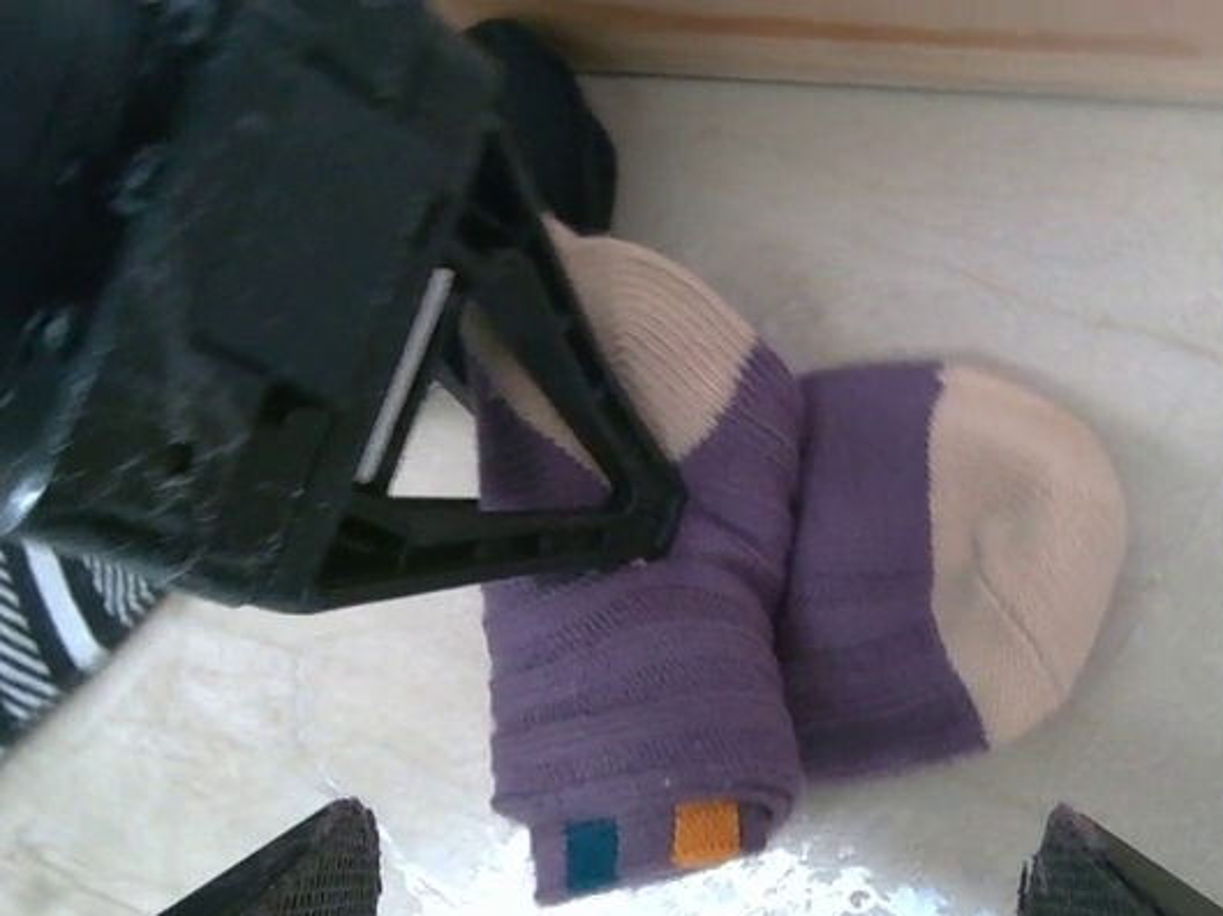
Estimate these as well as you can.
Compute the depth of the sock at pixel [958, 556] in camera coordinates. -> 16.3 centimetres.
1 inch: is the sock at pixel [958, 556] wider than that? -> Yes.
